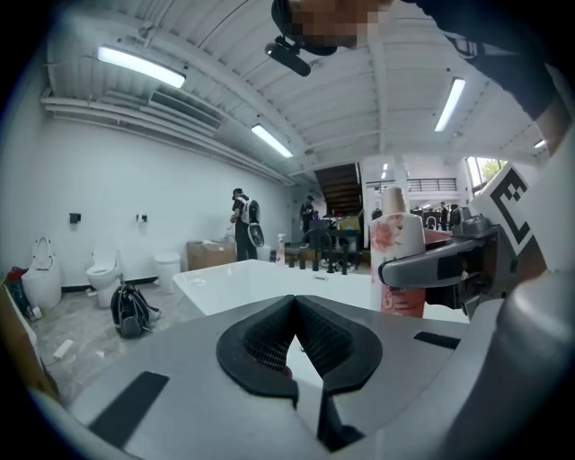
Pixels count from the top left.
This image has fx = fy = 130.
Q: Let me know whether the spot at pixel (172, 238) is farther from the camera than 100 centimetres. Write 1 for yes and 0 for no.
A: 1
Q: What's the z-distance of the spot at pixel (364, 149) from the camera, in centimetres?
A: Approximately 285.0 centimetres
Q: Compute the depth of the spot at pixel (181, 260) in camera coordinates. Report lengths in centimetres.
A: Approximately 205.6 centimetres
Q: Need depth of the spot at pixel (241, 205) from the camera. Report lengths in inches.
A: Approximately 85.6 inches
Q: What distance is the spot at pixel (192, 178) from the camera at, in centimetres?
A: Approximately 224.2 centimetres
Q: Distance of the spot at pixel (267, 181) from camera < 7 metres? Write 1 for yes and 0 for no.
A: 1
